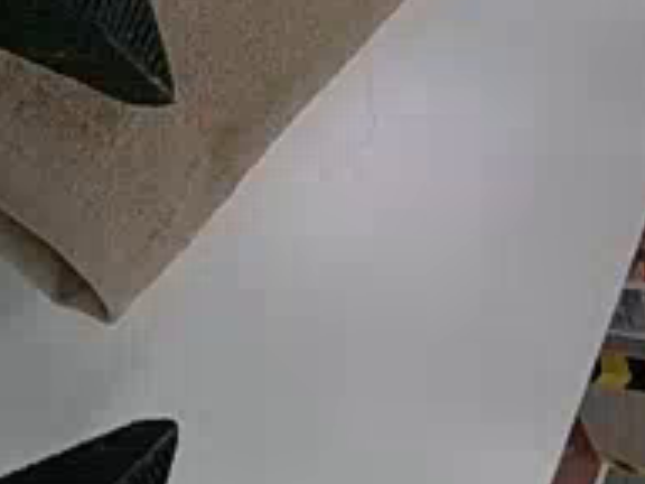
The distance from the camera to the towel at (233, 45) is 302 mm.
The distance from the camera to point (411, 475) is 452 mm.
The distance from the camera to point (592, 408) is 2675 mm.
